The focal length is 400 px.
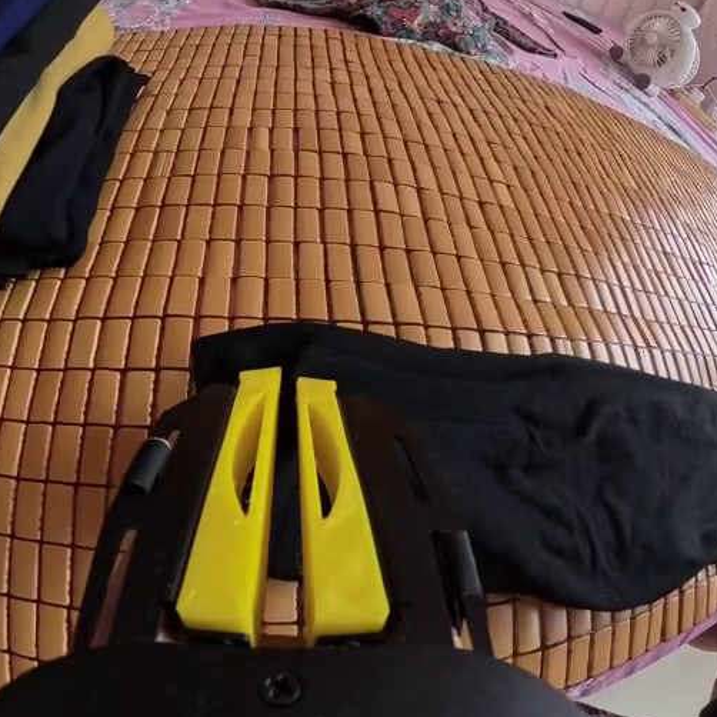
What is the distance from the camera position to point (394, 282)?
1.118 ft

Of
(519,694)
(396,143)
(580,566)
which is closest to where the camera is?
(519,694)

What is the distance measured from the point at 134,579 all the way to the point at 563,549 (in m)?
0.302

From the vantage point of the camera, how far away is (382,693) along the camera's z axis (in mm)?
44

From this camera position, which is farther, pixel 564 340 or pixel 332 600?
pixel 564 340

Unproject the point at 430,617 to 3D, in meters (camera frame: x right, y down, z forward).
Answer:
(0.014, 0.044, 0.060)

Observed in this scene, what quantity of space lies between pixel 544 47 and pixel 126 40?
92.4 cm

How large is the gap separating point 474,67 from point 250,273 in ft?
2.026

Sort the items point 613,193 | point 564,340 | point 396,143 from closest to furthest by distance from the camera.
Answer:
point 564,340
point 396,143
point 613,193

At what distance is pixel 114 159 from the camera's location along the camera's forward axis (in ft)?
1.120

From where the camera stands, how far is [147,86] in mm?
412

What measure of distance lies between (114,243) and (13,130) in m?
0.133

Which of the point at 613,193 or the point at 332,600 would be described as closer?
the point at 332,600

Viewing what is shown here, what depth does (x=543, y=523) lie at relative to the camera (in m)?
0.280

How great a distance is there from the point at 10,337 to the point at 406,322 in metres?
0.324

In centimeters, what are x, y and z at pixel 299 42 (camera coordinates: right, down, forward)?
(-7.5, -50.3, 52.0)

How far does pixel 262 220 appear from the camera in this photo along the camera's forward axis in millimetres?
340

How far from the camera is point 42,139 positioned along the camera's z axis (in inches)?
8.61

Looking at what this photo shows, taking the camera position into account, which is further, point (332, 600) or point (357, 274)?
point (357, 274)

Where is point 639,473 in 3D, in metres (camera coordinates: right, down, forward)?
(0.260, 0.100, 0.313)

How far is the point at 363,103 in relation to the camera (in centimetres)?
45.7

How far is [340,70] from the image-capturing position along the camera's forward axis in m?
0.491
